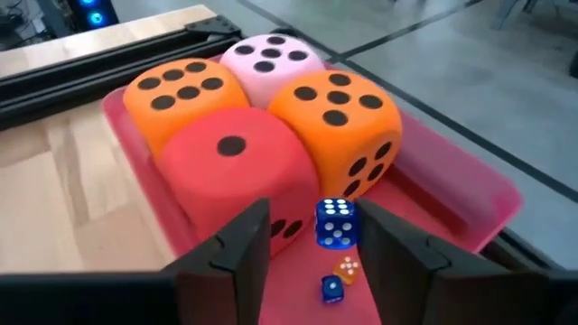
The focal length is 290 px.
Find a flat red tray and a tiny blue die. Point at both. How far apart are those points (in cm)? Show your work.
Flat red tray: at (452, 195), depth ≈ 22.1 cm
Tiny blue die: at (337, 224), depth ≈ 10.7 cm
Offset in the image plane ≈ 10.6 cm
Depth offset = 22.1 - 10.7 = 11.4 cm
Distance = √(offset in the image plane² + depth offset²) = √(10.6² + 11.4²) = 15.6 cm
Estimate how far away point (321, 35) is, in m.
2.283
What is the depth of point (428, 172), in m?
0.231
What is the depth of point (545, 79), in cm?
192.2
